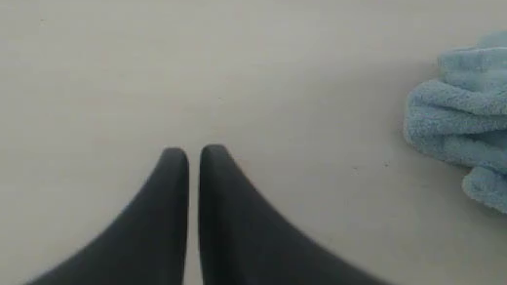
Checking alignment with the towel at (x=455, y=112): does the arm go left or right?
Right.

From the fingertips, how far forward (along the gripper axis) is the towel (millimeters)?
212 millimeters.

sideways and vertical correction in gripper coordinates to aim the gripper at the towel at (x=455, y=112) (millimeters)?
185 millimeters to the right, then 73 millimeters down.

